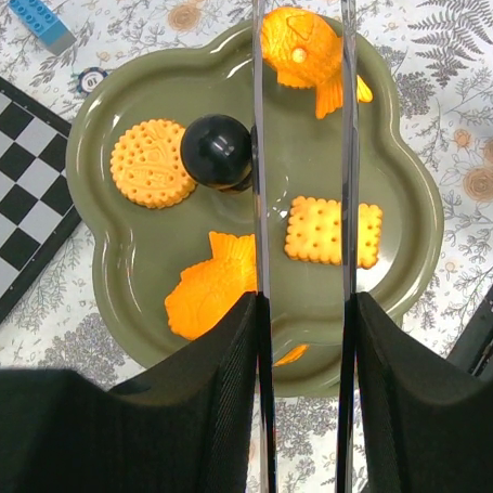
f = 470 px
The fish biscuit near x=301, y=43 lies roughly one hundred three millimetres from the fingertips.
